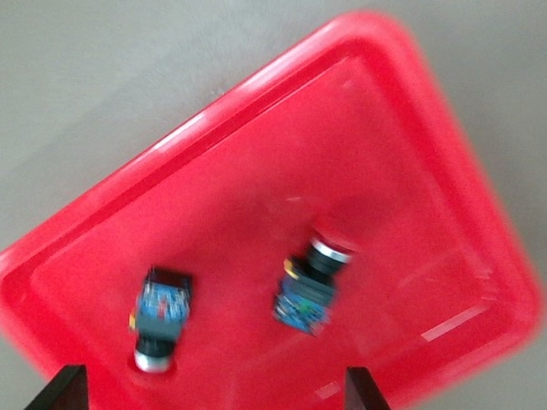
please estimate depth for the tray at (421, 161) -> 308 mm
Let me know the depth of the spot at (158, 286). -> 305 mm
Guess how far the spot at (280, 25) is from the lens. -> 283 mm
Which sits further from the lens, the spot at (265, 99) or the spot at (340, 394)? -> the spot at (340, 394)
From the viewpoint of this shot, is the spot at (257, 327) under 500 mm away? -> yep
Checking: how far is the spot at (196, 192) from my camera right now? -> 307 mm
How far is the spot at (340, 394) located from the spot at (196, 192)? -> 208 mm
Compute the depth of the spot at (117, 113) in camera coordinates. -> 294 mm
